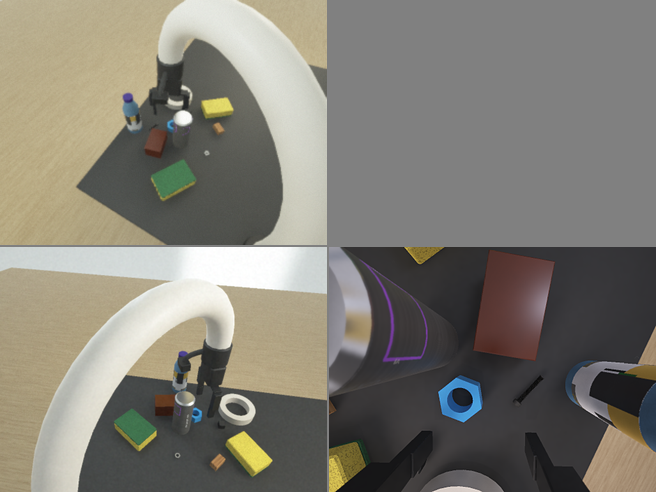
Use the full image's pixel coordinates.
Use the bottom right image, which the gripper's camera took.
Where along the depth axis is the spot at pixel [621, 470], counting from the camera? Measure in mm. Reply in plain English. In camera coordinates, the spot at pixel [621, 470] has a depth of 1088 mm.
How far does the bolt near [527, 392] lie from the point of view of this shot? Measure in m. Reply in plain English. From the lens, the bolt near [527, 392] is about 0.176 m away.
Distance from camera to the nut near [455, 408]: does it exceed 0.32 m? no
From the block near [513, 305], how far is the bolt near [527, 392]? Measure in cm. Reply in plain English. The 3D distance between the block near [513, 305] and the bolt near [527, 392] comes to 8.8 cm.
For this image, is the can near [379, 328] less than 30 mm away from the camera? no
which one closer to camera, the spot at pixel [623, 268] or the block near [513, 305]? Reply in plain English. Depth-wise, of the spot at pixel [623, 268] and the block near [513, 305], the nearer is the block near [513, 305].
